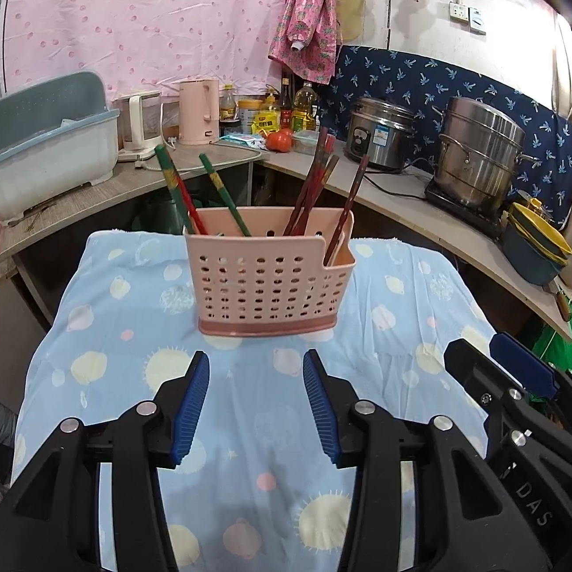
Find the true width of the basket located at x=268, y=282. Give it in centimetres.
Approx. 17.8cm
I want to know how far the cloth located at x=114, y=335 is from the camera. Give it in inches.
Approx. 12.8in
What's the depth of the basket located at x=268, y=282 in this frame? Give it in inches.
Approx. 11.2in
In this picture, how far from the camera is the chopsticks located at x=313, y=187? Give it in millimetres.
Approx. 276mm
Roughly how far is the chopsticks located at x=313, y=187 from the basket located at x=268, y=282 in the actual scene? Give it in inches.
Approx. 4.5in
